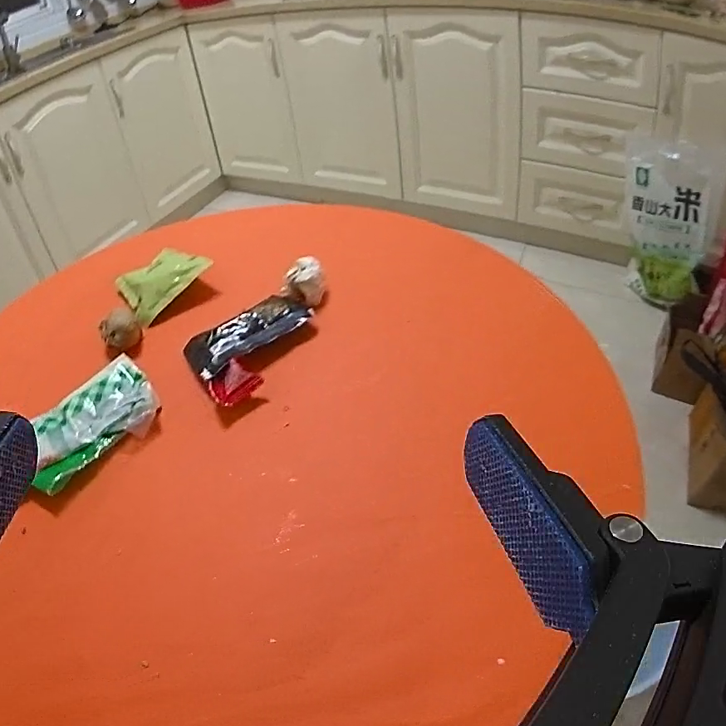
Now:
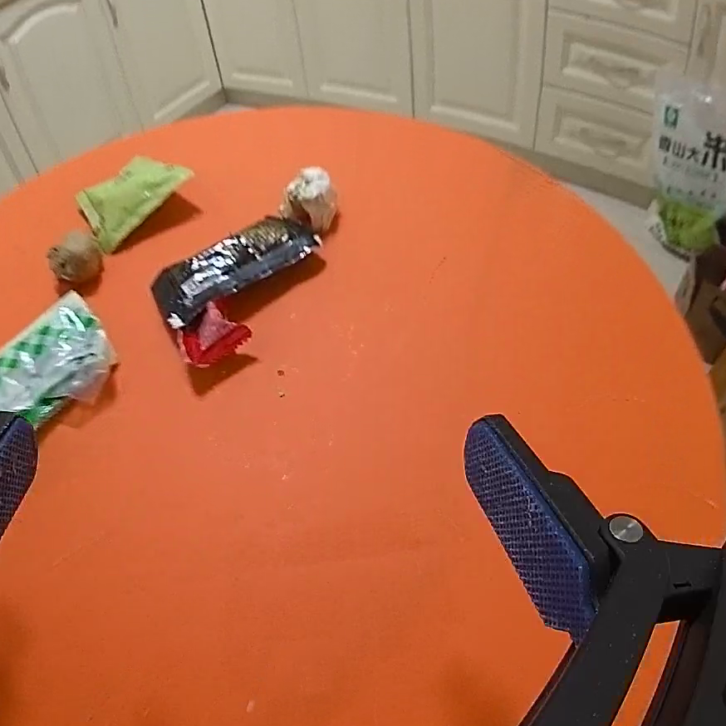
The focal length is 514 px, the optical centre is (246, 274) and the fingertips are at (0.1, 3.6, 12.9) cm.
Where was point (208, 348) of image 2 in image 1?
[232, 392]
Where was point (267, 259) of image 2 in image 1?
[273, 328]
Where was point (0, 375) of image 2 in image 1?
[67, 417]
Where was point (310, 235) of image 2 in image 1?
[305, 309]
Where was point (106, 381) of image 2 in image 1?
[153, 420]
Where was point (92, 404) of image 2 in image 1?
[143, 437]
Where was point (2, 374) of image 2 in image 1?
[69, 416]
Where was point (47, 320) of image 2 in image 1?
[104, 375]
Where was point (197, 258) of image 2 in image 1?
[219, 328]
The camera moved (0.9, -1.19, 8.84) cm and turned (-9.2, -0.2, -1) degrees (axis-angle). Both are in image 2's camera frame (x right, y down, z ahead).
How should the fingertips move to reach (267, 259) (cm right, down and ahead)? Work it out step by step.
Match in image 1: (273, 328)
Lens distortion: small
With the camera's turn undone = (273, 328) rotated by (9.2, 0.2, 1) degrees = (274, 246)
Parallax in y = 246 - 259 = -13 px
Pixels from centre = 246 - 274 = -28 px
Depth = (focal length · move down - pixels from centre · move ahead) / parallax = (514 · (-1.19) - (-28) · 8.84) / (-13) = (-611.66 - (-247.52)) / (-13) = -364.14 / (-13) = 28.0 cm
Right of the camera = (x - centre x) · depth / focal length = (267 - 246) · 28.0 / 514 = 1.1 cm
Down from the camera = (y - centre y) · depth / focal length = (259 - 274) · 28.0 / 514 = -0.8 cm
Offset = (right, down, depth) - fingertips = (1.1, -0.8, 28.0) - (0.1, 3.6, 12.9) = (1.0, -4.4, 15.1) cm
Would closing now pinch that exact spot? no
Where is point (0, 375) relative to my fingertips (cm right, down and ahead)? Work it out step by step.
Match in image 1: (67, 417)
Lens distortion: too large to triangulate
Depth ≈ 25.2 cm
Right of the camera ≈ -13.3 cm
Down from the camera ≈ 5.5 cm
Offset = (right, down, depth) - fingertips = (-13.3, 5.5, 25.2) - (0.1, 3.6, 12.9) = (-13.4, 1.9, 12.3) cm
Would closing now pinch that exact spot? no
